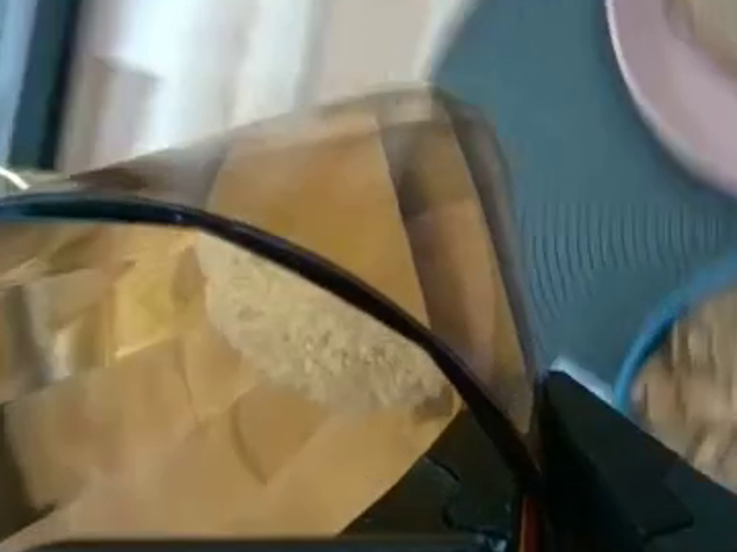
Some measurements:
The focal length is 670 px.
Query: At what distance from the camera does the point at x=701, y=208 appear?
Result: 11.7 in
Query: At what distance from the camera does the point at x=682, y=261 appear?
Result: 11.9 in
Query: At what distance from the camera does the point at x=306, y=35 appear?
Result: 13.8 in
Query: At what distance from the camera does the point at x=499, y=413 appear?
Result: 3.4 in
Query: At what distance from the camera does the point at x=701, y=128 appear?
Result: 11.1 in
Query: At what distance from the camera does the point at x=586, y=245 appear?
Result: 12.4 in
